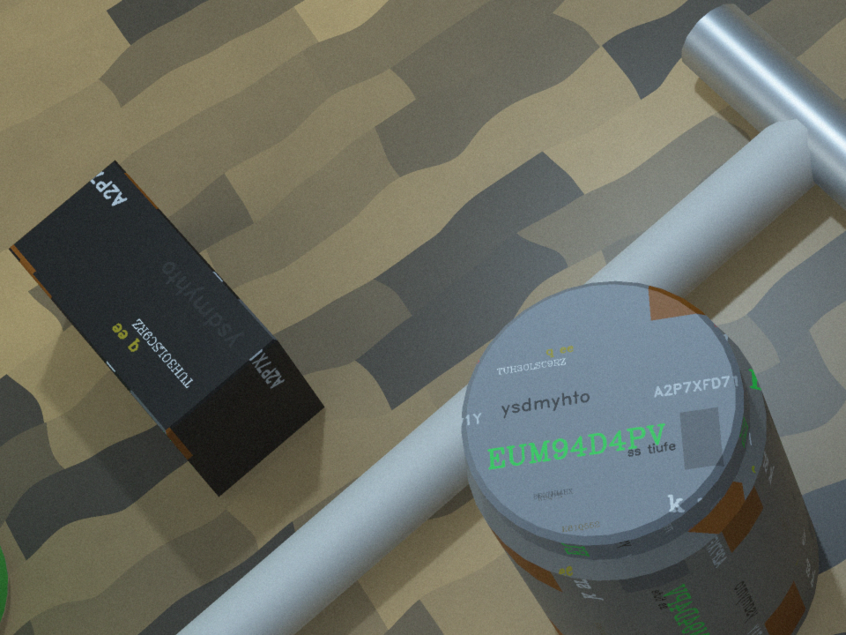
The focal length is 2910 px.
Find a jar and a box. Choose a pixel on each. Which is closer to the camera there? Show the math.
Jar: pixel (637, 470), depth ≈ 80.4 cm
Box: pixel (168, 327), depth ≈ 95.4 cm
Comparison: 80.4 < 95.4
Answer: jar
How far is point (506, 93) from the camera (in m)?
1.02
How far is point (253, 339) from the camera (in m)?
0.94
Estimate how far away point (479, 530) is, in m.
0.95
